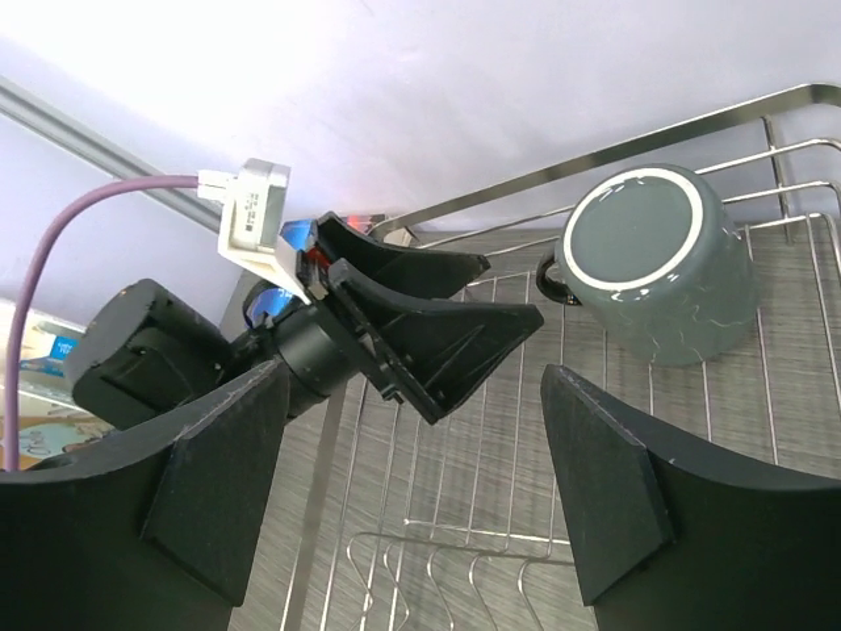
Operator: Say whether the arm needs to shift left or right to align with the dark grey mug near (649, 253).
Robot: For the dark grey mug near (649, 253), it's right.
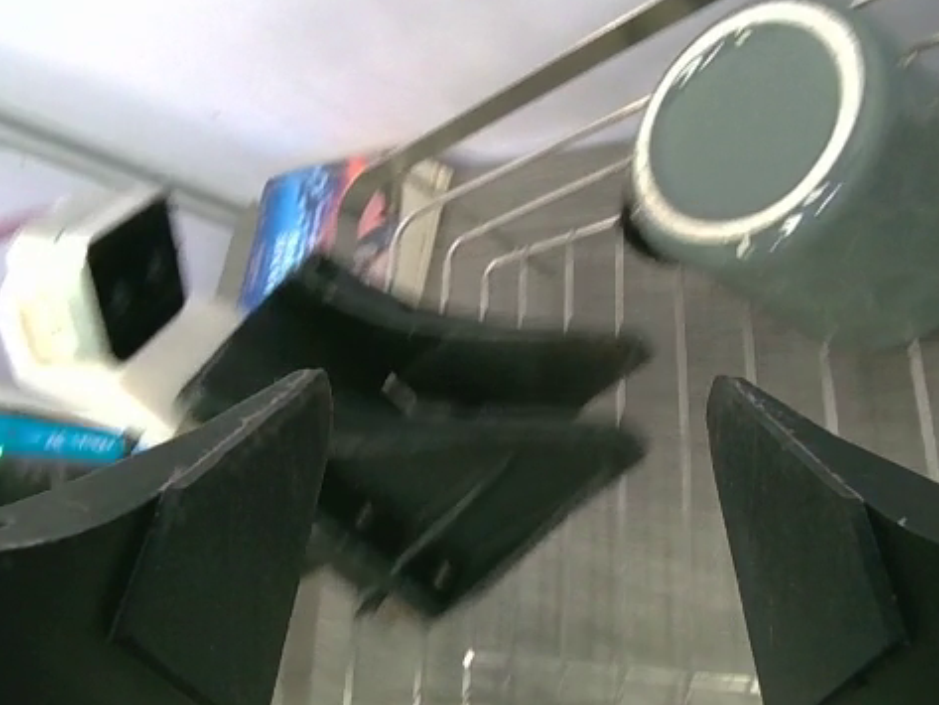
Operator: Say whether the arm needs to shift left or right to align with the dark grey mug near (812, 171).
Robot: For the dark grey mug near (812, 171), it's right.
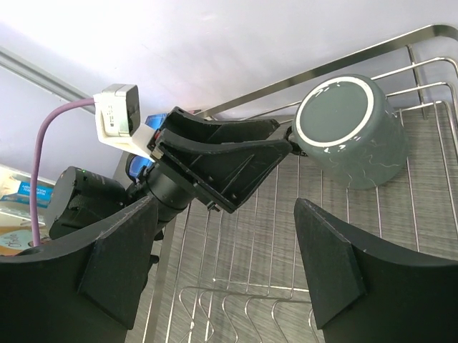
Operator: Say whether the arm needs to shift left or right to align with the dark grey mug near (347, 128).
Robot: For the dark grey mug near (347, 128), it's right.
